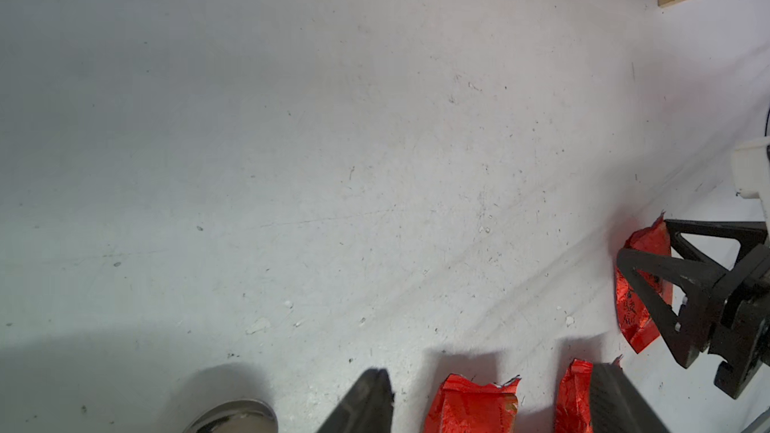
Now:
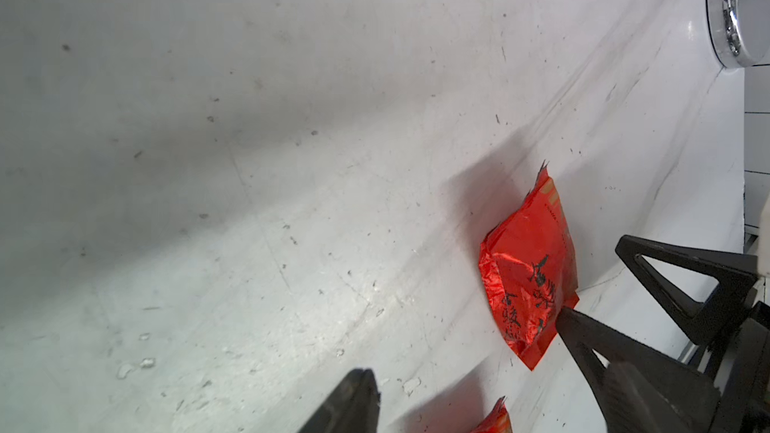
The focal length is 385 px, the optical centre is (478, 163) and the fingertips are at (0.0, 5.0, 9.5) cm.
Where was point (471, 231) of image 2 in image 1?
[609, 242]
